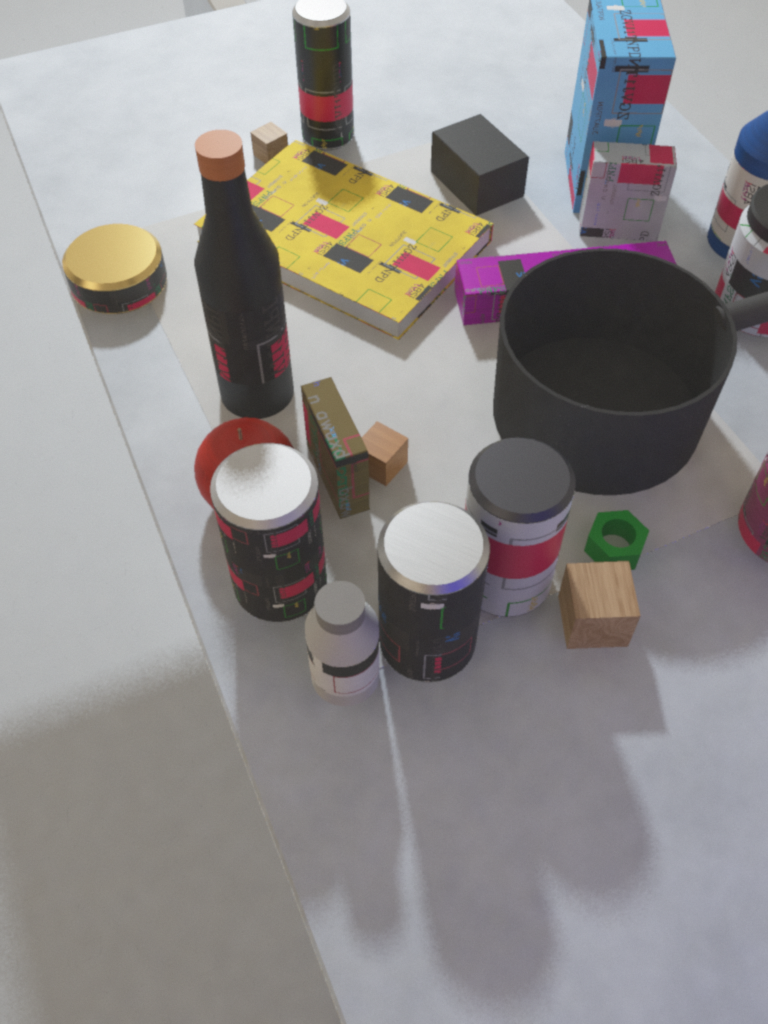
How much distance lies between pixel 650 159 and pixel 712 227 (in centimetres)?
9.4

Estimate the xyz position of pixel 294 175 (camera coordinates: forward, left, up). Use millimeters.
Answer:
(957, 84, 317)

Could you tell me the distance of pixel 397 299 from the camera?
85.9cm

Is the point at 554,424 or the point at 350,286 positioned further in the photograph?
the point at 350,286

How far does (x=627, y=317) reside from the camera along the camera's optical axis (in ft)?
2.722

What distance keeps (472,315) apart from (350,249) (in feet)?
0.420

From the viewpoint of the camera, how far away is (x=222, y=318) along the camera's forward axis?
2.375ft

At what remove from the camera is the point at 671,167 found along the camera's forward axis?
868mm

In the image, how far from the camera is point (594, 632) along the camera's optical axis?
2.211 ft

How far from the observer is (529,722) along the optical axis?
2.169 ft

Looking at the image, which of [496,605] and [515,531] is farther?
[496,605]

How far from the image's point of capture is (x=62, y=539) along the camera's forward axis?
62.48 inches

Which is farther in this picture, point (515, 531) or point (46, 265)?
point (46, 265)

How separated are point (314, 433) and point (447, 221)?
11.42 inches

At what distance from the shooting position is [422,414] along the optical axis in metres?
0.813

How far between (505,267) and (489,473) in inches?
11.83

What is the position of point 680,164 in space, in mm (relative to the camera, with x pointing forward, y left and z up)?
(999, -291, 342)
